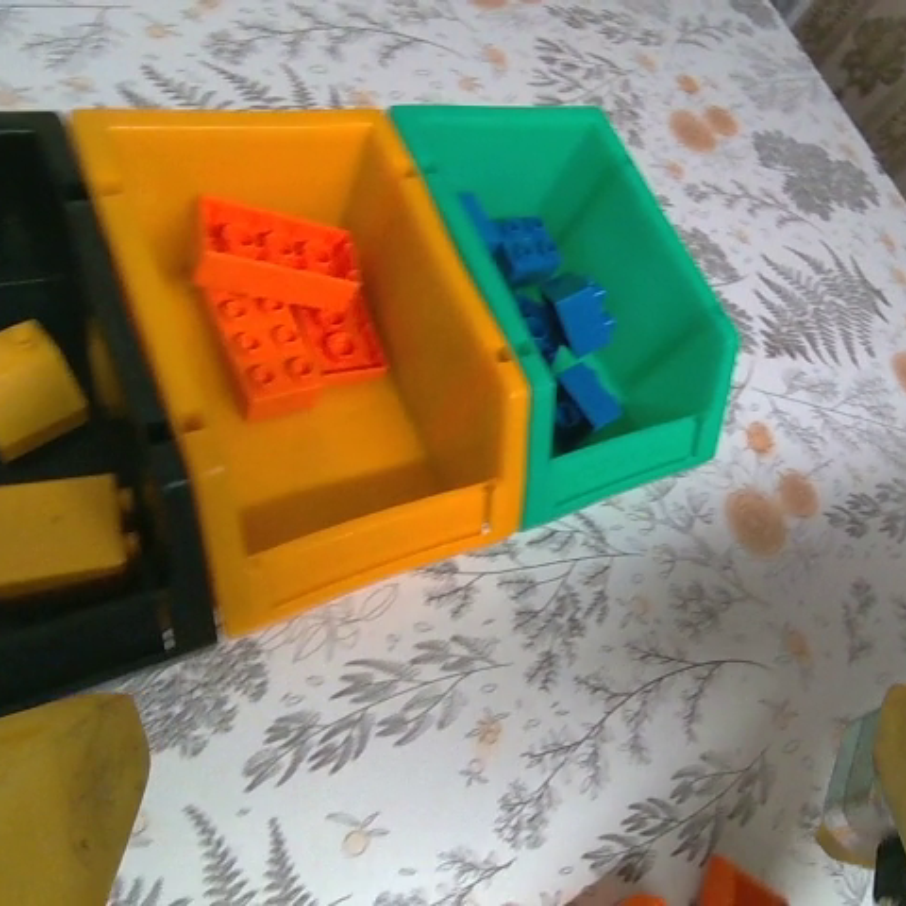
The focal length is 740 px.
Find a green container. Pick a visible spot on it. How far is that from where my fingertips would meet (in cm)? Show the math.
Where the fingertips would meet: at (509, 723), depth ≈ 9.4 cm
Green container: at (553, 165), depth ≈ 37.6 cm
Ahead = object depth - fingertip depth = 37.6 - 9.4 = 28.2 cm
Right of the fingertips ≈ 2.8 cm
Down from the fingertips ≈ -18.3 cm
Straight-line distance = √(ahead² + right² + down²) = √(28.2² + 2.8² + (-18.3)²) = 33.7 cm
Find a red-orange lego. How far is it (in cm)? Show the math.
Location: (259, 253)
Edge pixels: (202, 242), (360, 273)
Apparent span = √((360 - 202)² + (273 - 242)²) = 161 px
Real span ≈ 6.3 cm
Depth = focal length × real span / apparent span = 740 × 6.3 / 161 = 29.0 cm
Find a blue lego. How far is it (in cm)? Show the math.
Location: (574, 297)
Edge pixels: (563, 274), (602, 348)
Apparent span = √((602 - 563)² + (348 - 274)²) = 84 px
Real span ≈ 4.0 cm
Depth = focal length × real span / apparent span = 740 × 4.0 / 84 = 35.2 cm
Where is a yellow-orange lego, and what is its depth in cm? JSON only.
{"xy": [12, 378], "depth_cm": 24.8}
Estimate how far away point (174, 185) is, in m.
0.28
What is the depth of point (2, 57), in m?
0.33
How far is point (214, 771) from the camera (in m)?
0.25
